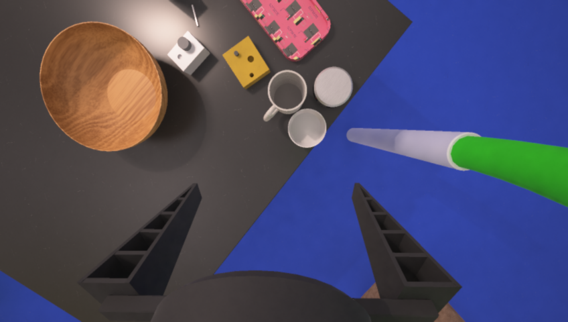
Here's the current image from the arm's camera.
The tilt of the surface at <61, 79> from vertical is 25 deg.
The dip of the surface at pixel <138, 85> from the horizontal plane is 0 deg.
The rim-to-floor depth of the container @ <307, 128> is 39 mm.
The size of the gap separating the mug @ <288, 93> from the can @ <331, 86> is 23 mm.
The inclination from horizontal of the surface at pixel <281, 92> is 0 deg.
